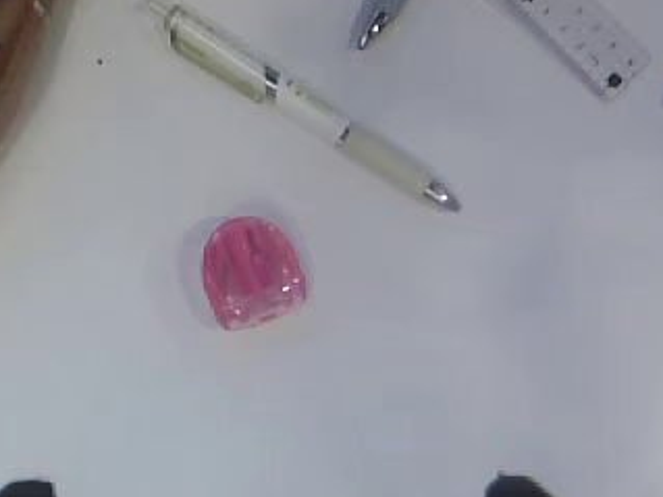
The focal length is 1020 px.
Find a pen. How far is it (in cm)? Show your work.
Location: (196, 36)
Endpoints: (146, 8), (460, 207)
Size in pixels = √((460 − 146)² + (207 − 8)²) = 372 px
Actual size ≈ 14.9 cm
Depth = focal length × actual size / size in pixels = 1020 × 14.9 / 372 = 40.9 cm
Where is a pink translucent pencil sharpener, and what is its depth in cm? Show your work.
Location: (256, 285)
Endpoints: (232, 222), (269, 321)
Size in pixels = √((269 − 232)² + (321 − 222)²) = 106 px
Actual size ≈ 4.0 cm
Depth = focal length × actual size / size in pixels = 1020 × 4.0 / 106 = 38.5 cm
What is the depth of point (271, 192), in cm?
40.8
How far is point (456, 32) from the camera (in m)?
0.420
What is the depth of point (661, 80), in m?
0.424
